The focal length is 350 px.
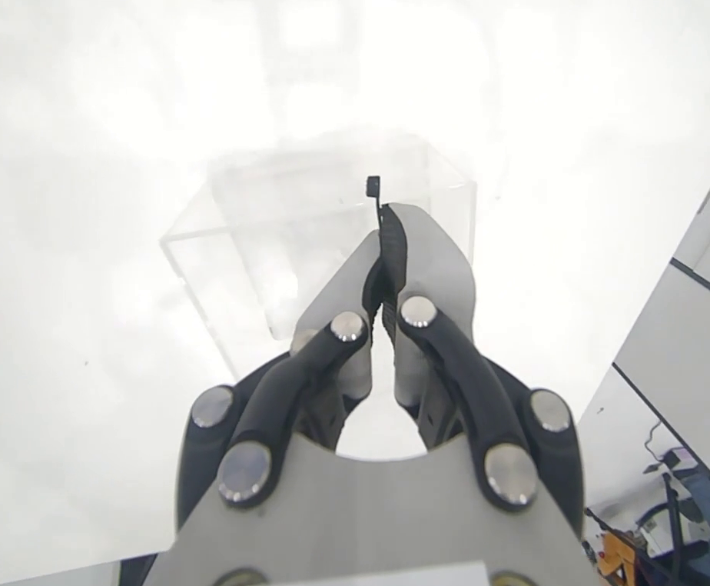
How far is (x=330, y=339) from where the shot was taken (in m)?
0.086

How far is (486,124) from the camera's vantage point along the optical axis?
12.3 centimetres

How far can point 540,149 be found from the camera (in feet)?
0.432

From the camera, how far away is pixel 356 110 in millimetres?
119

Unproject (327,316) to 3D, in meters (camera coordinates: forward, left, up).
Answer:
(0.094, 0.006, -0.005)

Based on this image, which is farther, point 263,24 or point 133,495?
point 133,495

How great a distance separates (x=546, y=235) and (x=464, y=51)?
10.1 centimetres

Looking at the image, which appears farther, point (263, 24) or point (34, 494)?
point (34, 494)

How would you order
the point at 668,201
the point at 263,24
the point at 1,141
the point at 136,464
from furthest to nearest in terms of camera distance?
the point at 136,464, the point at 668,201, the point at 1,141, the point at 263,24

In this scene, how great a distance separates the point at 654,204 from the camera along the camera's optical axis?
15.4 centimetres

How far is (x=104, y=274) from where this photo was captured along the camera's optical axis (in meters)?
0.160

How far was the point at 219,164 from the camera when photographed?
0.130 meters

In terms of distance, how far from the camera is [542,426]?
0.068 m

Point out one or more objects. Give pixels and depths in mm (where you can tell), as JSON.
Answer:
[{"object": "black zip tie", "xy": [374, 185]}, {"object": "white tabletop", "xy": [47, 78], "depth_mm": 109}]

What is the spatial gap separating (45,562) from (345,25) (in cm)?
40.8

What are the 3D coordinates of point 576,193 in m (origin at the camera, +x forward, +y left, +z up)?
(0.147, -0.109, 0.048)

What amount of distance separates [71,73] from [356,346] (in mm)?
120

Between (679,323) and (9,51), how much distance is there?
3.543ft
